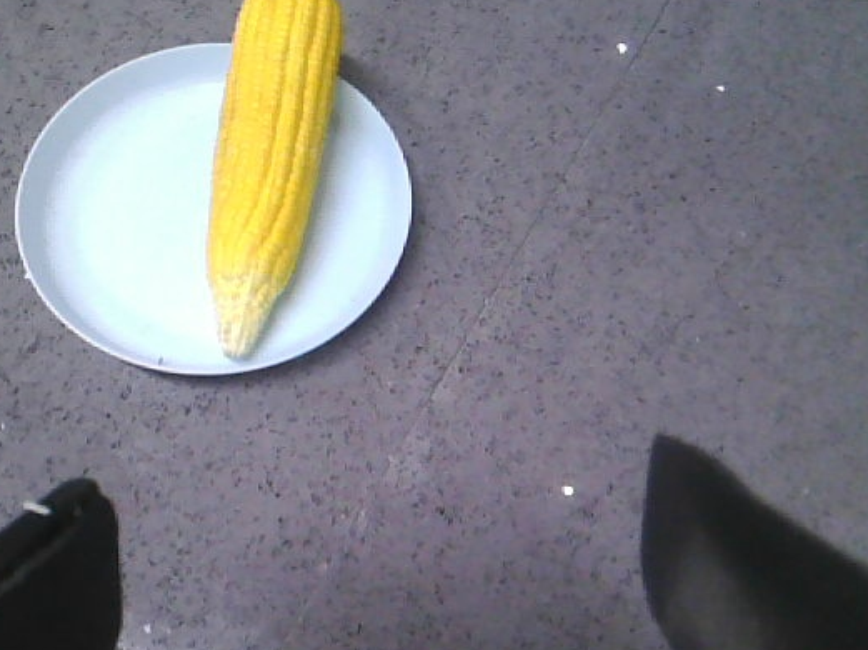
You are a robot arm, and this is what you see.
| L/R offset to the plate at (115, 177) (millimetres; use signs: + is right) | -133 |
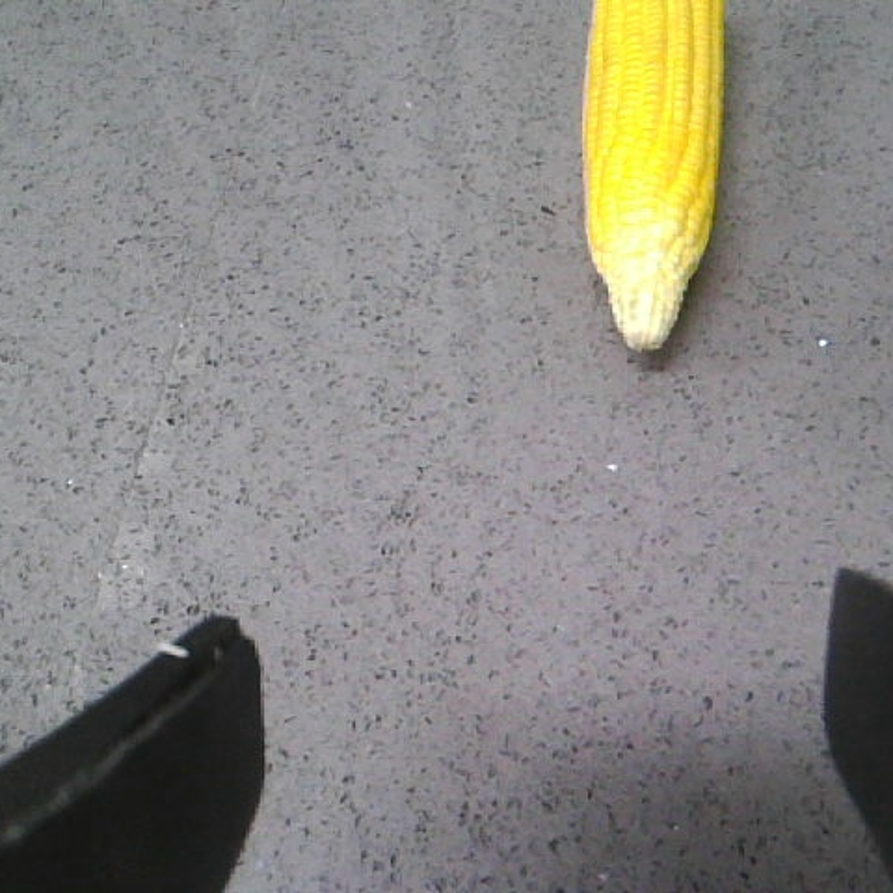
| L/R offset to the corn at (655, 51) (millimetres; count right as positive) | 39 |
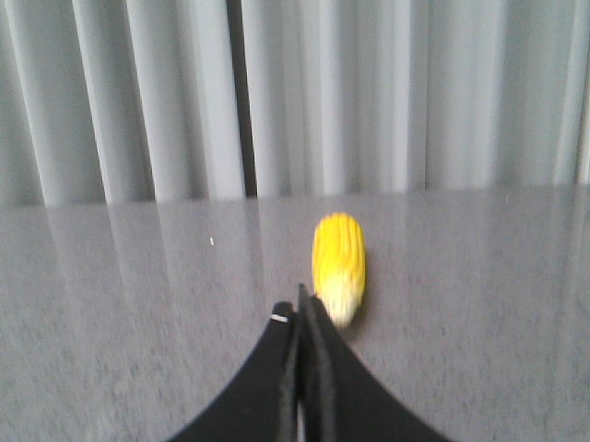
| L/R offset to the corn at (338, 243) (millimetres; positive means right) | 38 |
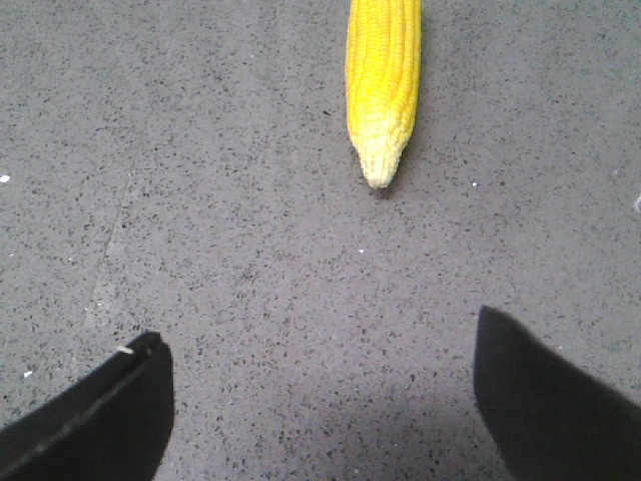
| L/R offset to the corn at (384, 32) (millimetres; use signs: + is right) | 39 |
